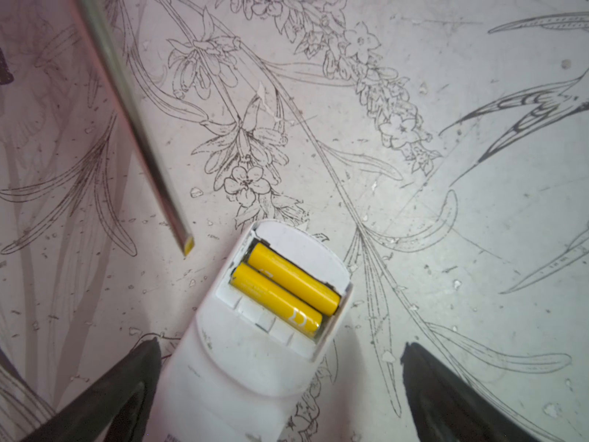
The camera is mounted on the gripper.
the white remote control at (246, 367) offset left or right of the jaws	1.3 cm to the left
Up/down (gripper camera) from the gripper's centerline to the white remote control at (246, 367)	down
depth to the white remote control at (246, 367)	10.2 cm
